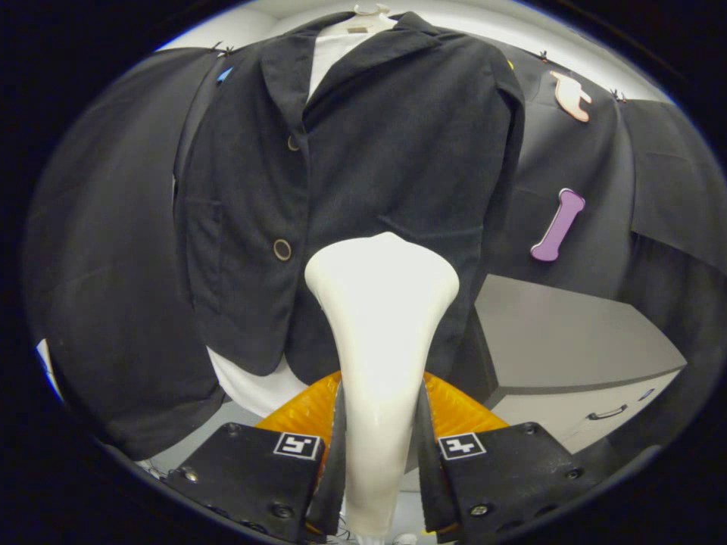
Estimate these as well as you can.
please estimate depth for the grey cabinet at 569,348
19.3 cm

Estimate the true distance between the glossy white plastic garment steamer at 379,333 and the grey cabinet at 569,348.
24.9 cm

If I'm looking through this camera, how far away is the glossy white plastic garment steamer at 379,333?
12.4 cm

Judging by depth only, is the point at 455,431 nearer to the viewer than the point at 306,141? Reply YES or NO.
YES

